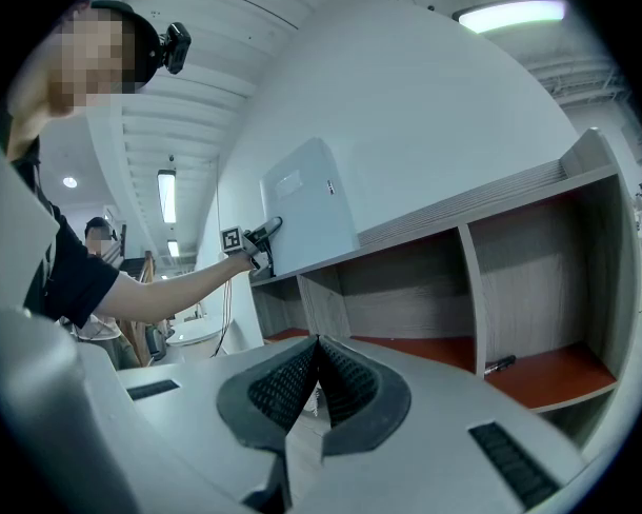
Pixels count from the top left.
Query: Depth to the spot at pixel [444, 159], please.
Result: approx. 9.3 inches
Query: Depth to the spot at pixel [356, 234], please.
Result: approx. 14.7 inches
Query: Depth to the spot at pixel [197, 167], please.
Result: approx. 63.0 inches
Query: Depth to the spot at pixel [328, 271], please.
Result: approx. 16.5 inches
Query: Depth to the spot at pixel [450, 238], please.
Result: approx. 9.8 inches
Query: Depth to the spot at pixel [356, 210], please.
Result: approx. 15.3 inches
